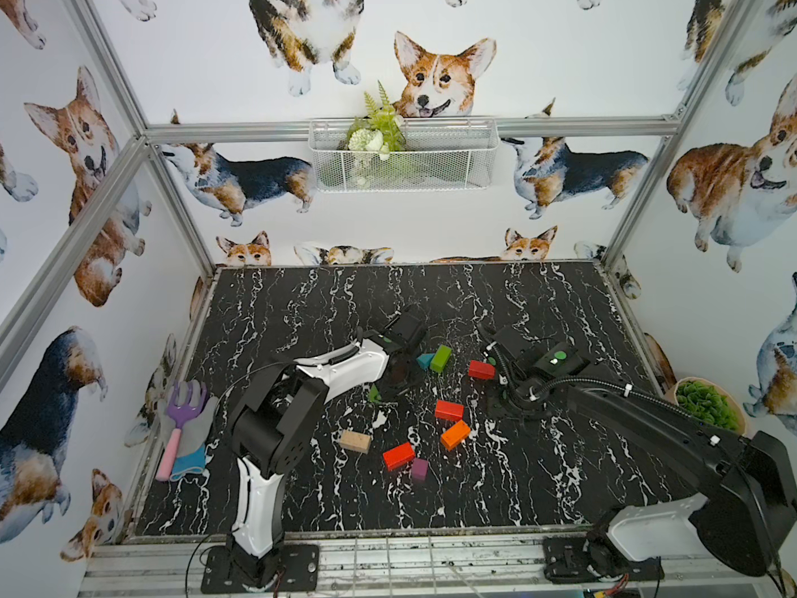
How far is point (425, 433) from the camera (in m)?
0.921
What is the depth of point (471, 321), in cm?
111.3
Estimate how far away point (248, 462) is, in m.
0.548
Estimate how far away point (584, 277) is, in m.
1.217
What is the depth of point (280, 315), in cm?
113.0
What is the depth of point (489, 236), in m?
1.228
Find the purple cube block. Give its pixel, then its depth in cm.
(421, 467), 86.2 cm
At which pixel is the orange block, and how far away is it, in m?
(456, 435), 0.888 m
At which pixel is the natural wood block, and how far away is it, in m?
(357, 442), 0.877 m
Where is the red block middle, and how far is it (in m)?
(446, 411), 0.923 m
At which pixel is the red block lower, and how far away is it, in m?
(396, 457), 0.856 m
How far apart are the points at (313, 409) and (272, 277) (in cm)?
78.2
